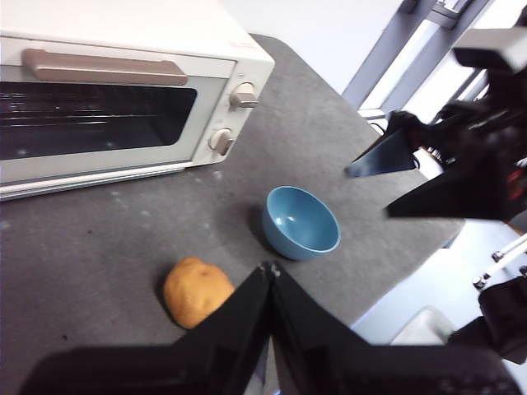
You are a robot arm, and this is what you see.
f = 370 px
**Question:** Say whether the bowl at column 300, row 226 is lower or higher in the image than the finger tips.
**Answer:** higher

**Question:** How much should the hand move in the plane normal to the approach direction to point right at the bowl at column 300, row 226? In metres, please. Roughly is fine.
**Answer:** 0.05 m right / 0.17 m down

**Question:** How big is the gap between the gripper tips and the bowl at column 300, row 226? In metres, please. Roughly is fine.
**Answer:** 0.45 m

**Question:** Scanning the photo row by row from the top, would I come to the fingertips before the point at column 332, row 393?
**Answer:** yes

